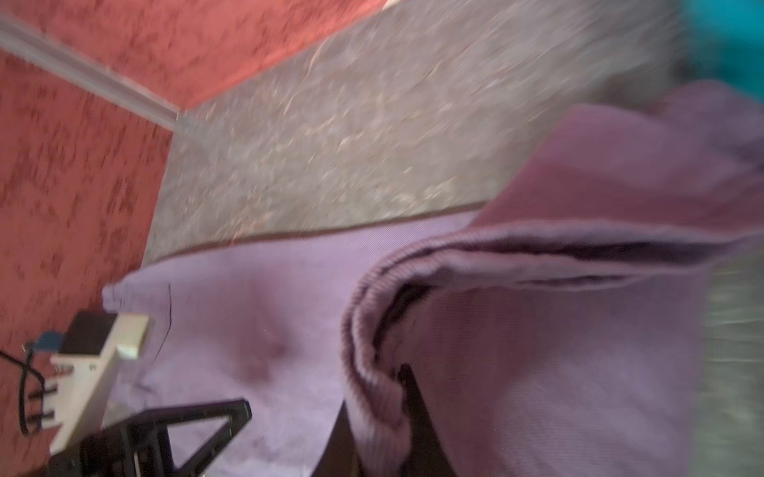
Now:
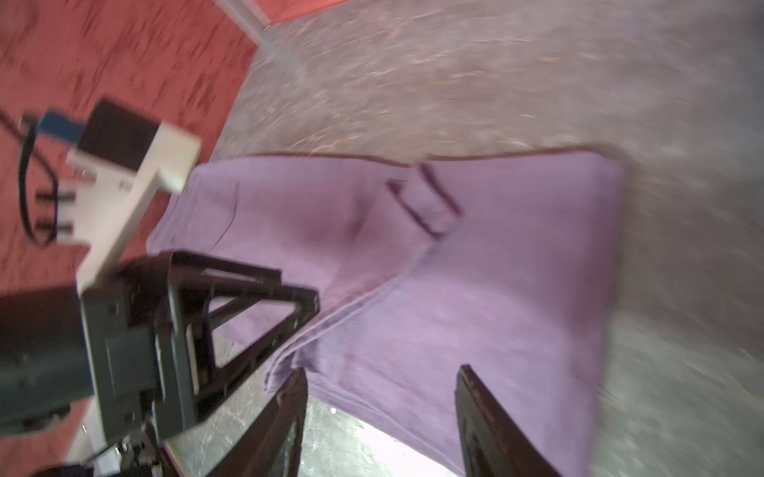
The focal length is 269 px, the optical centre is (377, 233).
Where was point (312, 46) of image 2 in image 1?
[219, 129]
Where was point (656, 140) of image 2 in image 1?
[511, 176]
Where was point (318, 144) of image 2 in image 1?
[239, 227]
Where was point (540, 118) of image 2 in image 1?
[418, 171]
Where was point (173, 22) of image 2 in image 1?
[74, 137]
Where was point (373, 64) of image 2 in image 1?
[274, 139]
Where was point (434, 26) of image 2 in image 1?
[319, 95]
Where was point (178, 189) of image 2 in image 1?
moved
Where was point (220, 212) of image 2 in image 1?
[157, 317]
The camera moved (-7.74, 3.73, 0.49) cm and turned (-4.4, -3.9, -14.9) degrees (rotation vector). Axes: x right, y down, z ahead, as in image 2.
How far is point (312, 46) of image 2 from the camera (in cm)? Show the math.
In image 1: (219, 129)
Lens distortion: small, but non-square pixels can throw off triangulation
Depth by eye ≈ 49.0 cm
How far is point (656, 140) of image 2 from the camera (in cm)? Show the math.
In image 1: (511, 176)
Lens distortion: small
Corrected for the turn = (511, 176) rotated by (4.4, 3.9, 14.9) degrees = (550, 193)
Shift in x = 550 - 656 = -106 px
Pixels from centre = 550 - 377 = 173 px
Depth = (focal length · move right - pixels from centre · move ahead) / shift = (269 · (-7.74) - 173 · 0.49) / (-106) = (-2082.06 - 84.77) / (-106) = -2166.83 / (-106) = 20.4 cm
